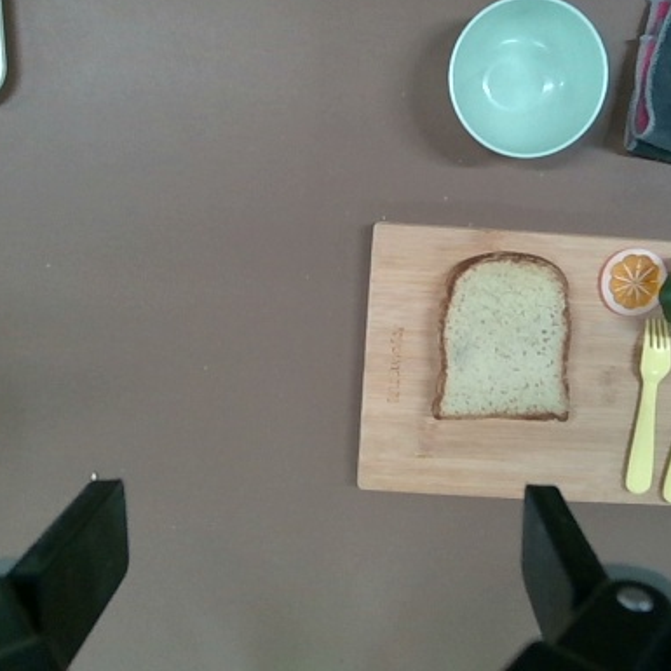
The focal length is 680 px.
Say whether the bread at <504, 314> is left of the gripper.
No

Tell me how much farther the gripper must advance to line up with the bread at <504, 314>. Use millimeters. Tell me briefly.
Still 409 millimeters.

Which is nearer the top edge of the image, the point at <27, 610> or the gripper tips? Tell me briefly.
The gripper tips are nearer the top of the image than the point at <27, 610>.

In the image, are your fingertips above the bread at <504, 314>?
No.

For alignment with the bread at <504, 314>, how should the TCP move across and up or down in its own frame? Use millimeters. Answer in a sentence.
Shift 125 millimeters to the right and 38 millimeters down.

